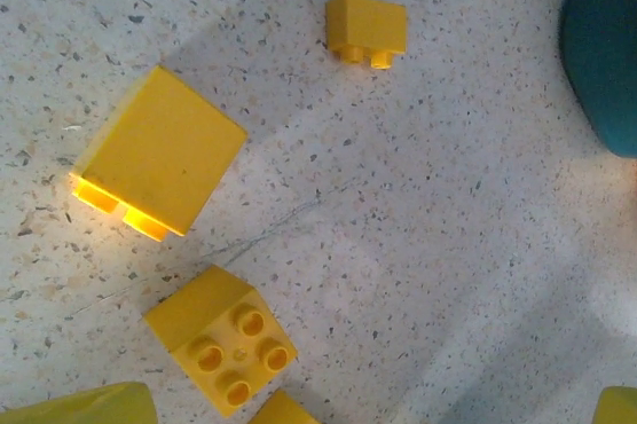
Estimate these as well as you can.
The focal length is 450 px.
**Question:** Which side is the large upturned brick near (159, 152) on compared to the small brick near (366, 26) in the image, right or left? Format: JSON
**Answer:** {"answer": "left"}

**Question:** To put the studded square brick near (220, 338) at the small brick near (366, 26), which way in the frame must it move? Answer with up or down. Format: JSON
**Answer:** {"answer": "up"}

**Question:** Looking at the picture, is the large upturned brick near (159, 152) down or up from the small brick near (366, 26)? Just say which. Format: JSON
**Answer:** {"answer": "down"}

**Question:** In terms of the image's left and right, which way does the studded square brick near (220, 338) go to reach the small brick near (366, 26)? Format: JSON
**Answer:** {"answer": "right"}

**Question:** Is the 0.01 meters finger gap wide enough to fit the studded square brick near (220, 338)? Format: JSON
**Answer:** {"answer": false}

